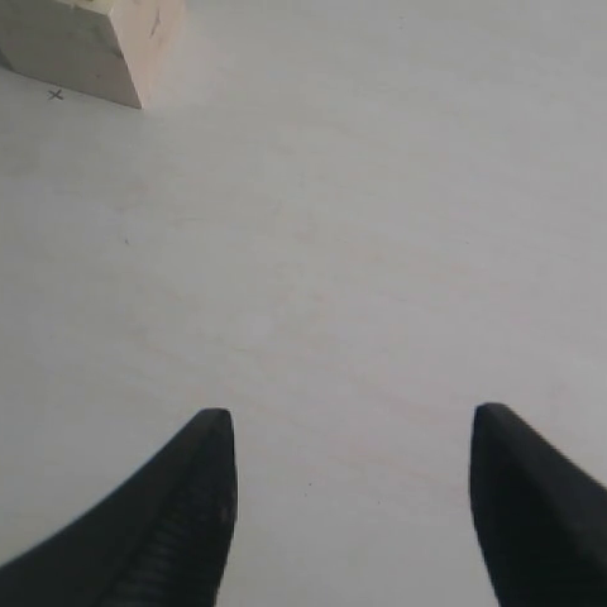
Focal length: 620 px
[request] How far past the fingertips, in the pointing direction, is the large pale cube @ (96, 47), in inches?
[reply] 10.0 inches
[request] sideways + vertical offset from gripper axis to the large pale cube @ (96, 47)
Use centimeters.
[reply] left 13.0 centimeters and up 7.2 centimeters
